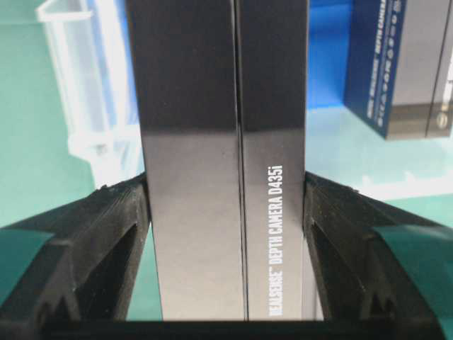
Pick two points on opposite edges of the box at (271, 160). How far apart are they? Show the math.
True size ≈ 2.0 cm
Opposite edges: (243, 160), (303, 160)
Size in the image = 303 - 243 = 60 px
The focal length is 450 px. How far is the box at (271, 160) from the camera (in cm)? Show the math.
Depth = focal length · true size / size in the image = 450 · 2.0 / 60 = 15.0 cm
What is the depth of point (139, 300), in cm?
51.5
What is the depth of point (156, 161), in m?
0.151
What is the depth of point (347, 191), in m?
0.137
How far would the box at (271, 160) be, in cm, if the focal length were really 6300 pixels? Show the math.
Depth = focal length · true size / size in the image = 6300 · 2.0 / 60 = 210.0 cm
